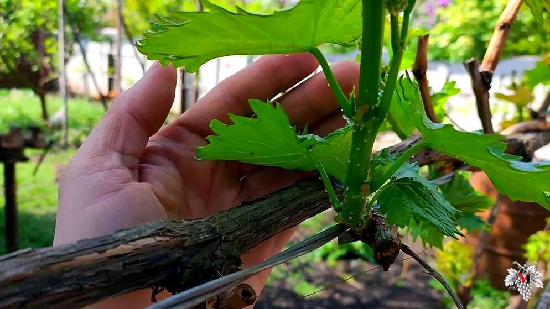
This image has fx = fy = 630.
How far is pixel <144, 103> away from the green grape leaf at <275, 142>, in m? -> 0.138 metres.
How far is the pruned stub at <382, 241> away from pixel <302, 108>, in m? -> 0.174 metres.
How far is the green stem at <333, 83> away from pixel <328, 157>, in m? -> 0.043 metres.
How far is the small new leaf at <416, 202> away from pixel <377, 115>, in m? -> 0.053 metres.
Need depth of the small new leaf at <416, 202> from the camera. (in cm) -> 31.2 centimetres.
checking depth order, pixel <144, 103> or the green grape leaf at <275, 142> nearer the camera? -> The green grape leaf at <275, 142>.
